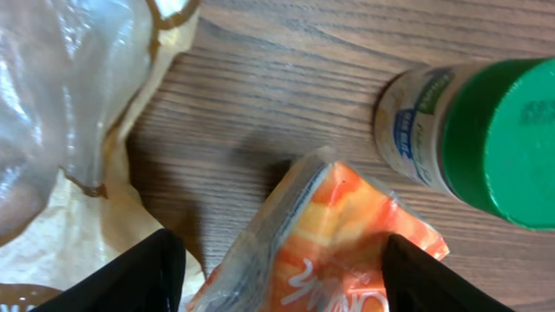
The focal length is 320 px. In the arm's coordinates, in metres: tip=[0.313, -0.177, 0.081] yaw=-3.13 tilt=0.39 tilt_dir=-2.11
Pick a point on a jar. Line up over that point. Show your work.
Jar: at (483, 125)
Going straight down, the gripper lands at: (278, 249)
Error right in the picture ≈ 0.075 m
Error up in the picture ≈ 0.036 m
Picture right, in the arm's axes = (cos(yaw), sin(yaw)) = (cos(-3.13), sin(-3.13)) = (-1.000, -0.012)
Picture up, in the arm's axes = (-sin(yaw), cos(yaw)) = (0.012, -1.000)
Move = error right × picture right + error up × picture up = 0.075 × (-1.000, -0.012) + 0.036 × (0.012, -1.000) = (-0.075, -0.037) m
Goal = tip + move = (0.313, -0.177) + (-0.075, -0.037) = (0.238, -0.214) m
Distance to move = √((-0.075)² + (-0.037)²) = 0.084 m
Lined up to begin with (within 0.02 m)? 0.084 ≥ 0.02, so no
